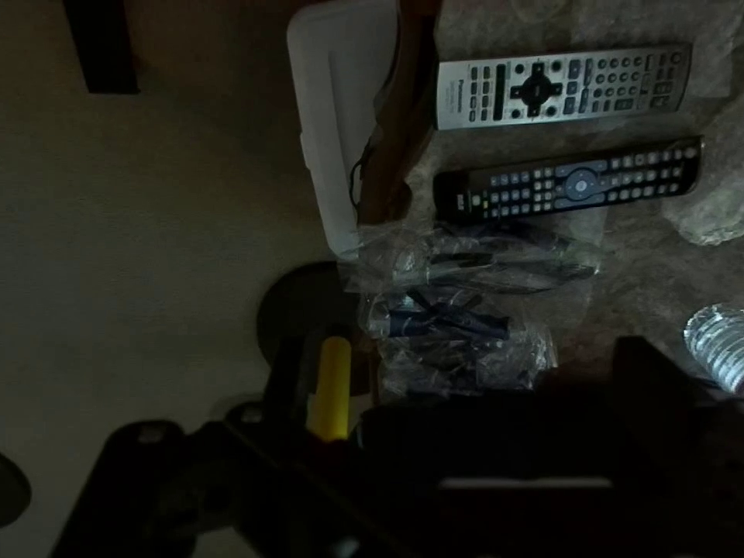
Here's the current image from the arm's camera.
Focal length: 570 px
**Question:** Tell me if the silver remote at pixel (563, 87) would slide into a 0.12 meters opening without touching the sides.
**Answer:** yes

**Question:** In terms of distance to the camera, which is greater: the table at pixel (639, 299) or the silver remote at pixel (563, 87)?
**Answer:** the table

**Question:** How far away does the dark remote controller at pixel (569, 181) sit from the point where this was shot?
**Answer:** 0.458 meters

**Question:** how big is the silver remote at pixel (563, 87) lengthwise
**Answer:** 0.194 meters

